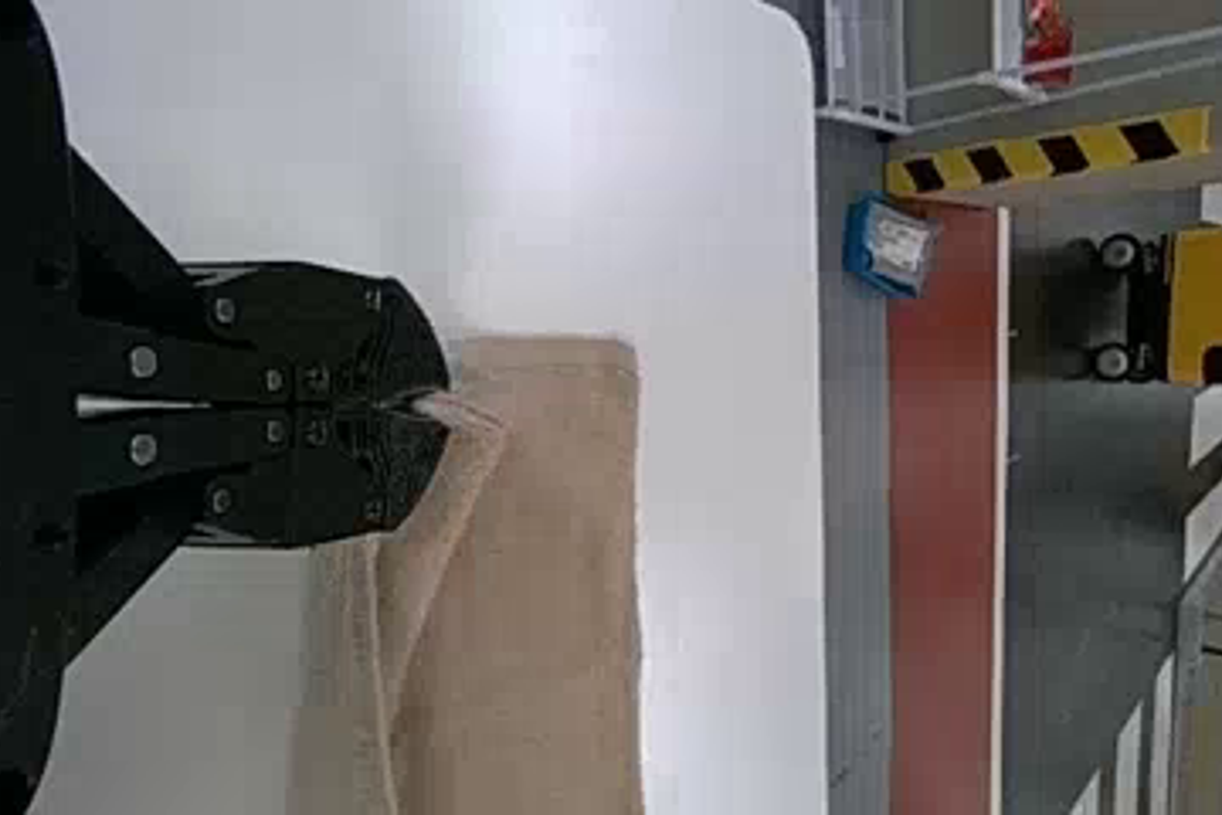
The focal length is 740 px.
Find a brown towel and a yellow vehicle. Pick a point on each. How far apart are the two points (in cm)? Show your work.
Brown towel: at (470, 718), depth ≈ 39.5 cm
Yellow vehicle: at (1210, 273), depth ≈ 332.3 cm
Offset across the image ≈ 259.7 cm
Depth offset = 332.3 − 39.5 = 292.8 cm
Straight-line distance = √(offset across the image² + depth offset²) = √(259.7² + 292.8²) = 391.4 cm
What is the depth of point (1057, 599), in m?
3.61
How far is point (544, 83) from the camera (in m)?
0.41
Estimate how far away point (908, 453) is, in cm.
240.1
